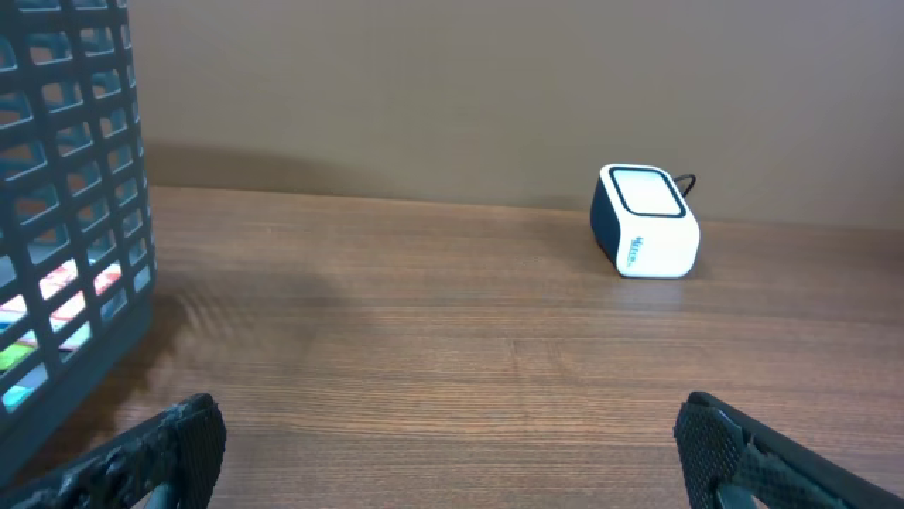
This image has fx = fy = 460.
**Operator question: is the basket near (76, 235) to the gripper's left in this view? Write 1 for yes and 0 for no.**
1

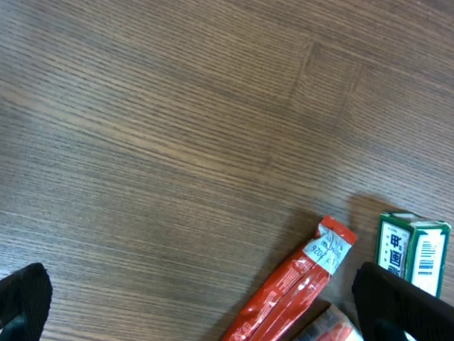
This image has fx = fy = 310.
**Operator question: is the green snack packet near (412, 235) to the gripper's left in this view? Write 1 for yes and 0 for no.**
0

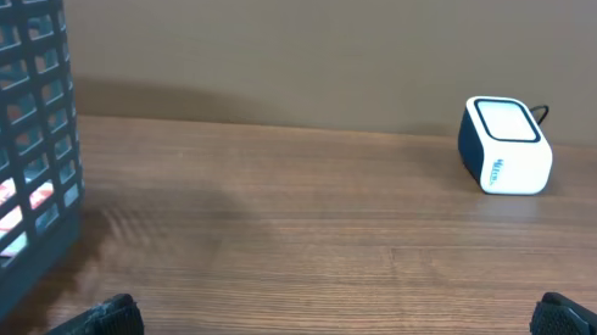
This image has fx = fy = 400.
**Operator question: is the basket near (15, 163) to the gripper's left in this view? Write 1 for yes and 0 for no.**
1

